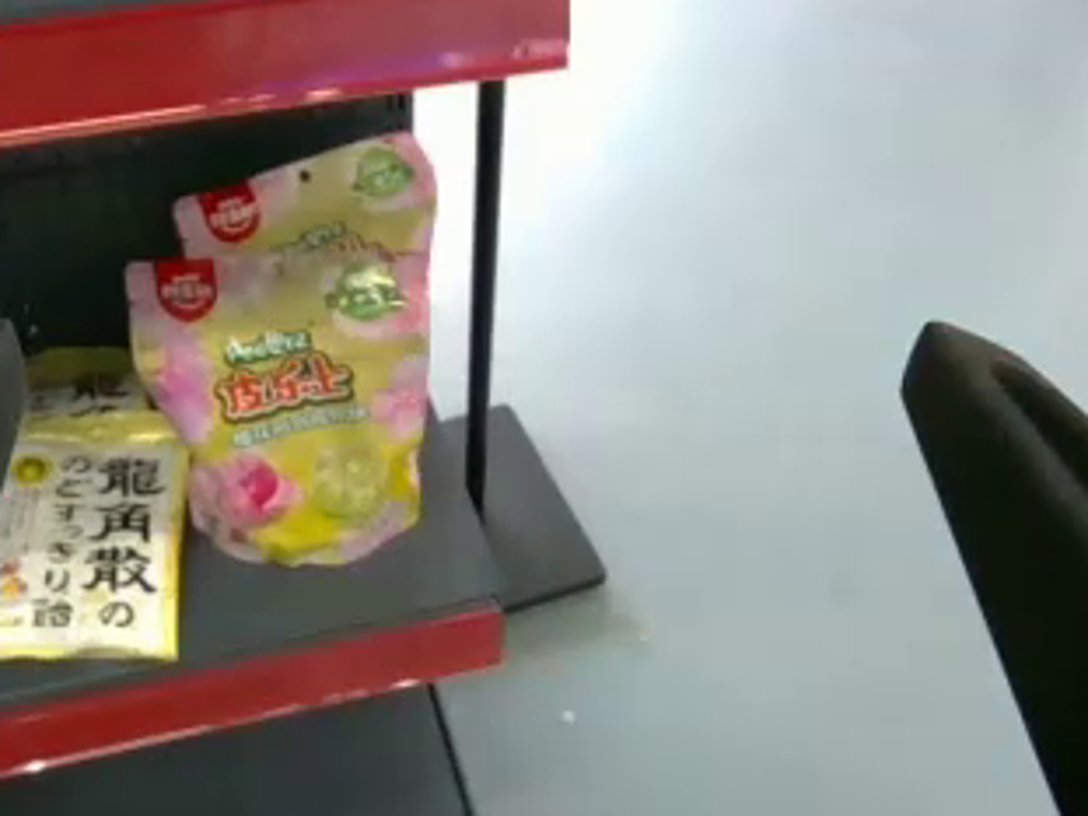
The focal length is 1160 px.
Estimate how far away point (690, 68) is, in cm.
221.0
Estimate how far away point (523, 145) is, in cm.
202.2
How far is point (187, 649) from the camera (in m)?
0.703
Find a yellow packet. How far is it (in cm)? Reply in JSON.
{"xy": [278, 337], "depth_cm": 66.3}
